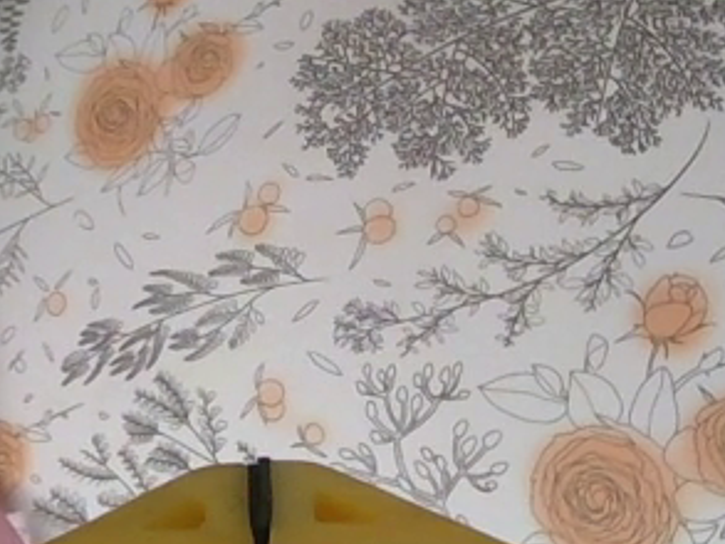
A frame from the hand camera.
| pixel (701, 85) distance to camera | 11.6 inches |
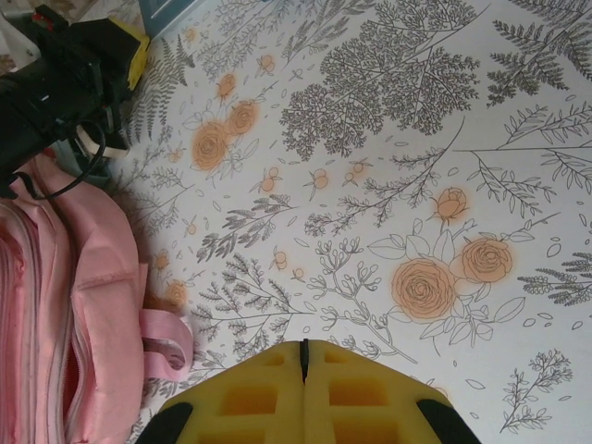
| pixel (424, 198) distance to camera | 9.2 inches |
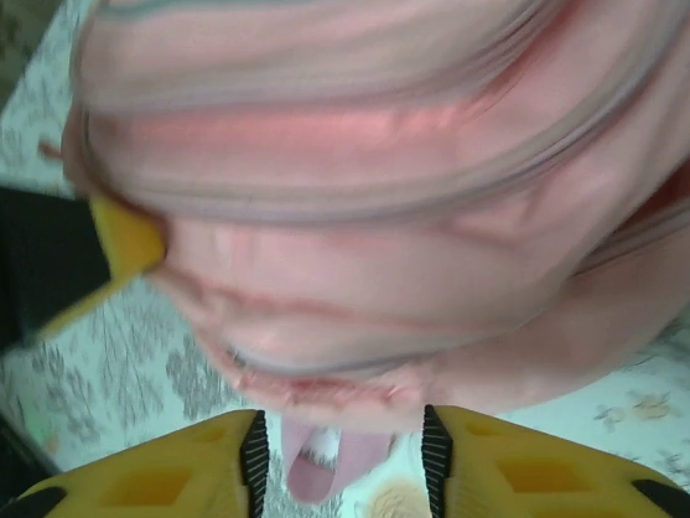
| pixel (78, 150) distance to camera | 9.3 inches |
